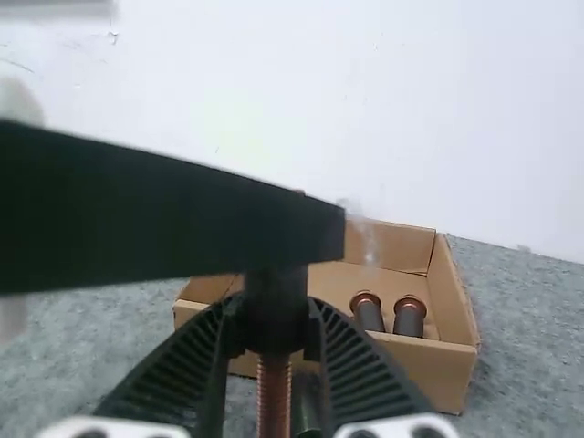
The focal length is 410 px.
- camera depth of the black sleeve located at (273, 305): 109 mm
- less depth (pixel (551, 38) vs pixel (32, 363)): pixel (32, 363)
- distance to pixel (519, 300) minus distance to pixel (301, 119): -149 mm
